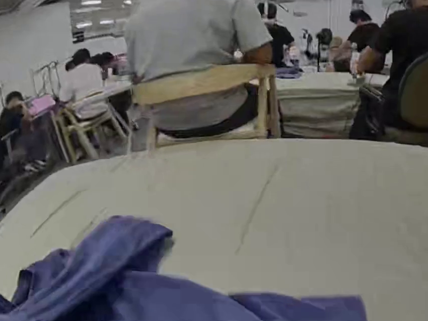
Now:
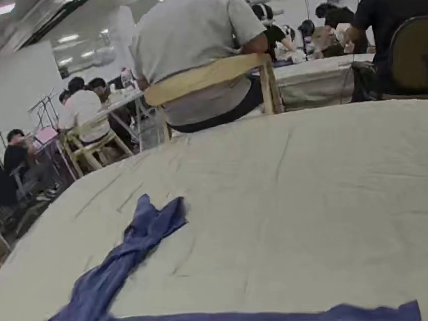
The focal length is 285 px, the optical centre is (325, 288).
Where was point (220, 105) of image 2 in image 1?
[211, 115]
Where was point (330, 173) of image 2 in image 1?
[297, 246]
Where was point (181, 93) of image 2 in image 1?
[170, 97]
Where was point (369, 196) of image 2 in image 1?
[333, 291]
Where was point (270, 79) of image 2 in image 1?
[270, 91]
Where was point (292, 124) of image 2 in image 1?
[279, 156]
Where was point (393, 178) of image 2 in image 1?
[367, 267]
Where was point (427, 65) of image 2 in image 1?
out of view
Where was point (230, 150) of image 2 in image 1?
[203, 182]
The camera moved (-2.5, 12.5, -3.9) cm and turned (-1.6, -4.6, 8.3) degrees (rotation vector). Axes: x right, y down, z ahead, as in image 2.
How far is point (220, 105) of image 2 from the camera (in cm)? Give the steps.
In image 1: (211, 115)
Lens distortion: too large to triangulate
Depth ~ 94.0 cm
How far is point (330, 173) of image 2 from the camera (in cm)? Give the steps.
In image 1: (297, 246)
Lens distortion: too large to triangulate
Depth ~ 46.2 cm
